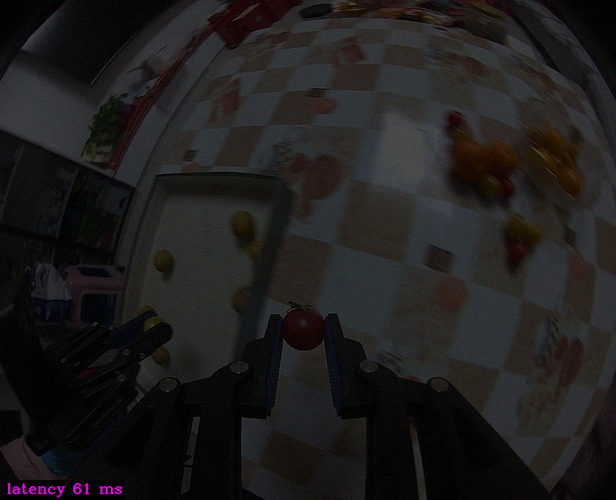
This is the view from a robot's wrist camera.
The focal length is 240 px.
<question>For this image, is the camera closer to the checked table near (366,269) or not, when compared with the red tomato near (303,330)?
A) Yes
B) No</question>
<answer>B)</answer>
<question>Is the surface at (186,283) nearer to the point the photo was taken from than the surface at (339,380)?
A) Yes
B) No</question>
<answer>B)</answer>
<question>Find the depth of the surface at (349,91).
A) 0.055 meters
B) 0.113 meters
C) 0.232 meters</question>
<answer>C)</answer>
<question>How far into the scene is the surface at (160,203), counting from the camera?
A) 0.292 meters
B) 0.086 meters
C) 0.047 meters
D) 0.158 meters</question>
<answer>A)</answer>
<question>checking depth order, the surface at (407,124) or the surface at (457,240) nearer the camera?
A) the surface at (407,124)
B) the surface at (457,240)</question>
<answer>B)</answer>
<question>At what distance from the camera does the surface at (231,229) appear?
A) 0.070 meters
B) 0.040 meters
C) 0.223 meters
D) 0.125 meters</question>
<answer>C)</answer>
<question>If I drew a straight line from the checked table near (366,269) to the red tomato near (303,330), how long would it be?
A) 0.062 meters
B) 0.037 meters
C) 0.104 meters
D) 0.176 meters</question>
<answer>C)</answer>
